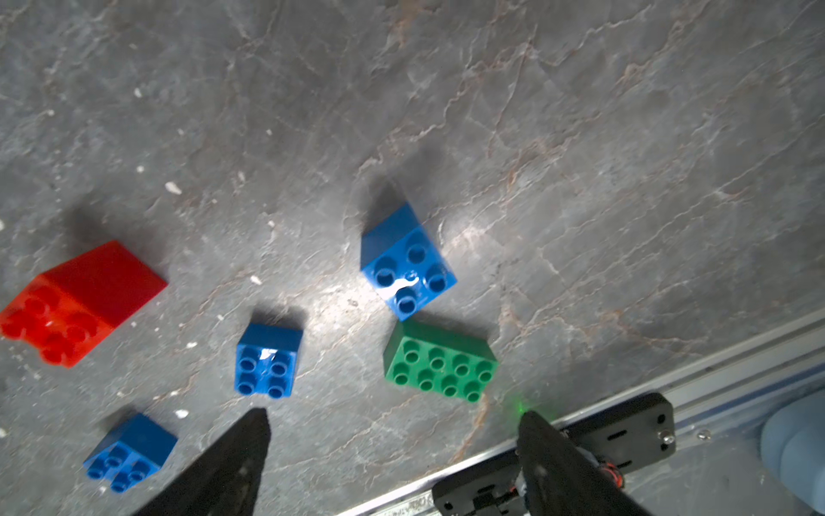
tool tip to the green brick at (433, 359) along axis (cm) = 6.3
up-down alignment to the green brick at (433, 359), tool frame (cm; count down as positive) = 3.5
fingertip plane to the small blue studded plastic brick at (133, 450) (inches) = 1.8
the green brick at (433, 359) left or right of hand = right
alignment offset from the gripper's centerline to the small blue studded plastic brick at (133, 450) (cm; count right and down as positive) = (-16.4, 9.0)
